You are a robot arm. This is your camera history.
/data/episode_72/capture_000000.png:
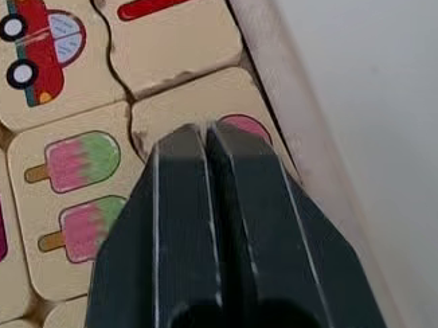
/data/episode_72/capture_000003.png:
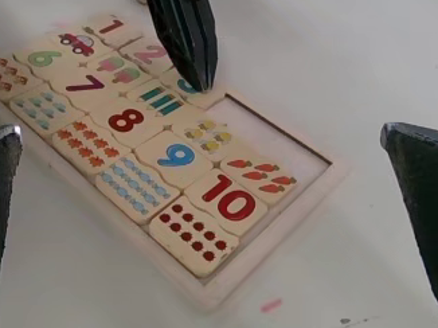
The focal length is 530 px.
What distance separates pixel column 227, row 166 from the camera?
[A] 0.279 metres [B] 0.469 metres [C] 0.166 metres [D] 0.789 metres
[A]

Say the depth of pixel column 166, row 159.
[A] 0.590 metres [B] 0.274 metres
[B]

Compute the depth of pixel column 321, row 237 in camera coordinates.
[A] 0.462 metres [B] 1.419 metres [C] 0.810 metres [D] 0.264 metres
[D]

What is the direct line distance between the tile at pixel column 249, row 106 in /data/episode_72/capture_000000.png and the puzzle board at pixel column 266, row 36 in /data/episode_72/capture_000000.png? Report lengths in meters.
0.017 metres.

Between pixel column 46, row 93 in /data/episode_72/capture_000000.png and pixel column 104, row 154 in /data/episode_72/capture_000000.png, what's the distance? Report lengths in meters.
0.019 metres.

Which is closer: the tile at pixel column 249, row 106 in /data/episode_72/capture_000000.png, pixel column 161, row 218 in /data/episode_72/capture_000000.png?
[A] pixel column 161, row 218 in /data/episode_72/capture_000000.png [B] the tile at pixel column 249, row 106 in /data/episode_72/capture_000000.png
[A]

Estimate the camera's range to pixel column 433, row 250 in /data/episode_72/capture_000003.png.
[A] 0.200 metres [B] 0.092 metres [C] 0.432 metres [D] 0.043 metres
[B]

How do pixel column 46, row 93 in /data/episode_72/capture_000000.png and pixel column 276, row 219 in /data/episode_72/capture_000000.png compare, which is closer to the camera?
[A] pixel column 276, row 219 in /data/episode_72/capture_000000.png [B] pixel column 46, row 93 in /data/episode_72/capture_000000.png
[A]

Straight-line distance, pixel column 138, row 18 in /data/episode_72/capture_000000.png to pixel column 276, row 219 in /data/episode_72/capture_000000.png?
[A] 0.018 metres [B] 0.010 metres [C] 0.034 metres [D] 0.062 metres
[D]

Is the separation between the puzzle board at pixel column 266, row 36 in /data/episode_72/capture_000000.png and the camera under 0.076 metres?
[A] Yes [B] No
[B]

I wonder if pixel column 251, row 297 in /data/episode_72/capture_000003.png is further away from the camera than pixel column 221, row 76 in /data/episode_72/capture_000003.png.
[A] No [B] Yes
[A]

